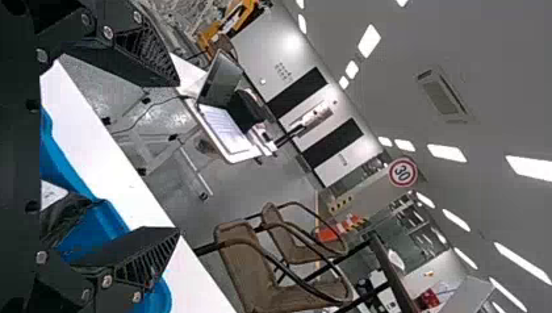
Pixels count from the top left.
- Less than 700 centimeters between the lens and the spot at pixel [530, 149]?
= yep
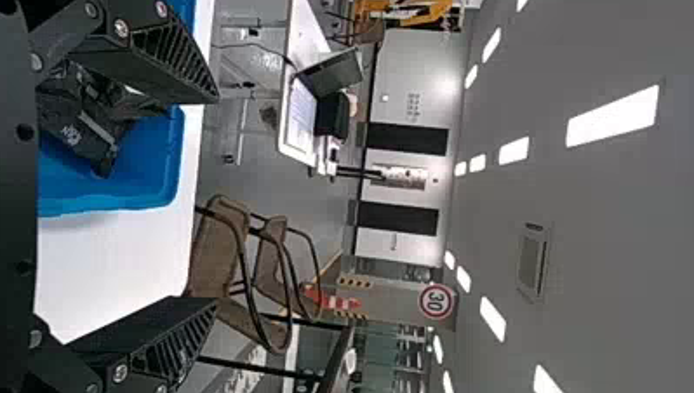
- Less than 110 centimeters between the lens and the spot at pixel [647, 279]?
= nope
